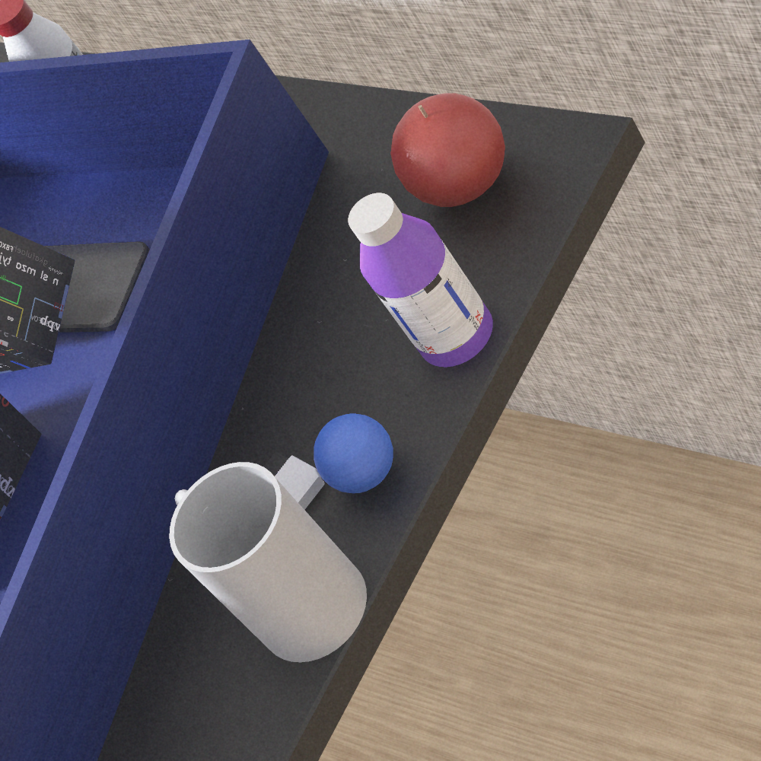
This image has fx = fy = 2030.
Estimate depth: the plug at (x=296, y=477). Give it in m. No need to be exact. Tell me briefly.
Close to 1.3m.
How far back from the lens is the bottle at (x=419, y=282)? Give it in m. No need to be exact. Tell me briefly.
Depth: 1.2m.
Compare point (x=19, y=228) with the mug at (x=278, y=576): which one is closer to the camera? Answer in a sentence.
I'd say the mug at (x=278, y=576).
